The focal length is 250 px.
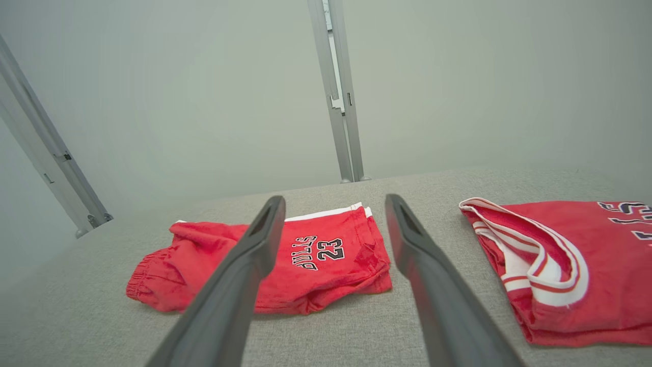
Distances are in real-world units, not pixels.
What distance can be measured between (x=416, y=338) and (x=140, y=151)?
3.259ft

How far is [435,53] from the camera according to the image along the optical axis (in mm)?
640

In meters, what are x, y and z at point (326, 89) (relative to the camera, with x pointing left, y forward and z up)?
(-0.003, 0.709, 0.262)

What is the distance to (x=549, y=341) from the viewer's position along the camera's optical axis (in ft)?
0.594

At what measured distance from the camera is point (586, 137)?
67.7 centimetres

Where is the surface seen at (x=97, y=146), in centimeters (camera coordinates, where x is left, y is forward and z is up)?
(81.0, 86.5, 12.7)

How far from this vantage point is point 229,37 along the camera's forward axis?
0.676 meters

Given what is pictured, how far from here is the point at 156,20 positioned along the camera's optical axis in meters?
0.673

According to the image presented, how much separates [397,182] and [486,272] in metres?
0.241

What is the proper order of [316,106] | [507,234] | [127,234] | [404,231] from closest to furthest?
[404,231] → [507,234] → [127,234] → [316,106]

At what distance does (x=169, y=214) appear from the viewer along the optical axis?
535 mm

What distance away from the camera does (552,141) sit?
692mm

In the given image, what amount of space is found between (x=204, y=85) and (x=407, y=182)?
64.9 cm

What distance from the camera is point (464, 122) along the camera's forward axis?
0.702 meters

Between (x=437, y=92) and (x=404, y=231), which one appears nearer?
(x=404, y=231)

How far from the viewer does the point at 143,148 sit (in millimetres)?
850

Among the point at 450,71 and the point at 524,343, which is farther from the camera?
the point at 450,71

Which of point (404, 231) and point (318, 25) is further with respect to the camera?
point (318, 25)

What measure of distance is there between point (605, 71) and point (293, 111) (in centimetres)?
82.8

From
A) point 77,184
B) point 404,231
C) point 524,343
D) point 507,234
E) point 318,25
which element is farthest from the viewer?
point 77,184

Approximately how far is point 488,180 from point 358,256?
0.288 meters

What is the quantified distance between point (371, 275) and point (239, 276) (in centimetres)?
20.4

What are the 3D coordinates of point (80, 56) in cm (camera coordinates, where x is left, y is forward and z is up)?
(76.0, 73.7, 38.8)
